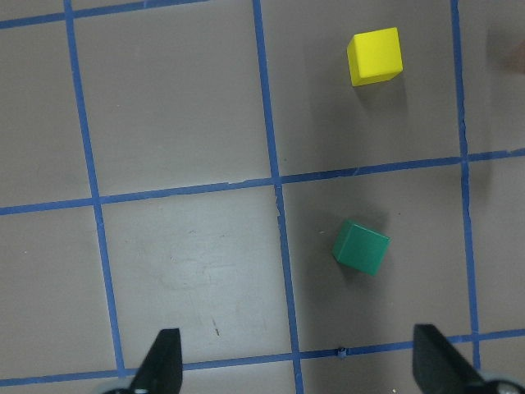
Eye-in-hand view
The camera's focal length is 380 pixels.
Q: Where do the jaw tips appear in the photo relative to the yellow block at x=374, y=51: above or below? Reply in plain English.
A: The jaw tips appear below the yellow block at x=374, y=51 in the photo.
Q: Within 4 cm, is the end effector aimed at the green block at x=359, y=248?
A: no
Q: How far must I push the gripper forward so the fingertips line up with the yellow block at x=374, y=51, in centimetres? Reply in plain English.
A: The axial distance from the jaws to the yellow block at x=374, y=51 is 30.0 cm.
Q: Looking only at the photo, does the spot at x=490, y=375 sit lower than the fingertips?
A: Yes.
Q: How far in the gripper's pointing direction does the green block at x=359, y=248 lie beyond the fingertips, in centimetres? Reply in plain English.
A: The green block at x=359, y=248 lies ahead of the gripper tips, along the gripper axis, by 29.4 cm.
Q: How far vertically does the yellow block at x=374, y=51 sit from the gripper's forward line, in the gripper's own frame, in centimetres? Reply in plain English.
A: The up/down offset of the yellow block at x=374, y=51 from the tool axis, in the end effector's frame, is 19.3 cm up.
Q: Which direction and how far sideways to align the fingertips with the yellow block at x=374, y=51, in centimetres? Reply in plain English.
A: The horizontal offset in the image from the tool tip to the yellow block at x=374, y=51 is 11.1 cm to the right.
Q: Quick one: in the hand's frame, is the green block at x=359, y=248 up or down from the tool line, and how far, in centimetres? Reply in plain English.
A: The TCP, moving up or down in the gripper's own frame to center on the green block at x=359, y=248, needs to go 3.5 cm down.
